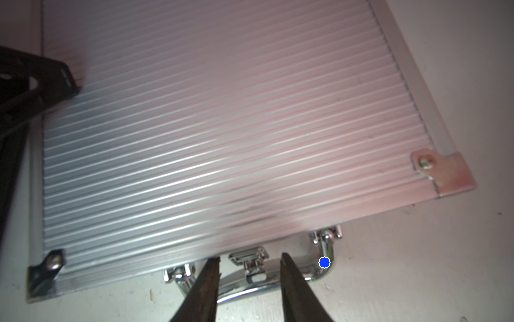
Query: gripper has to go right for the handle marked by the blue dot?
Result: yep
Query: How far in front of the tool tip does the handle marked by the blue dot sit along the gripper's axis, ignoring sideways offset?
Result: 0.9 in
